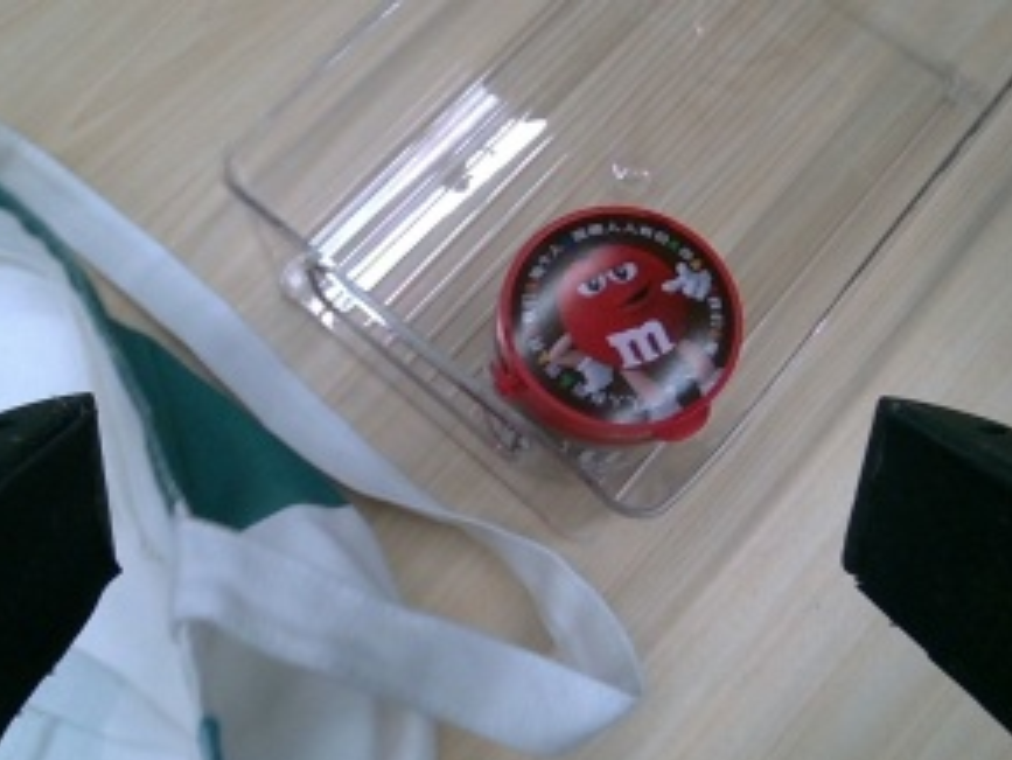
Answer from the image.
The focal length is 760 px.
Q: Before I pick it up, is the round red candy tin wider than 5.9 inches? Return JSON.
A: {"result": false}
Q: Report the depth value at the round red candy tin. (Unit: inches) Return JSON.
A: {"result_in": 7.8}
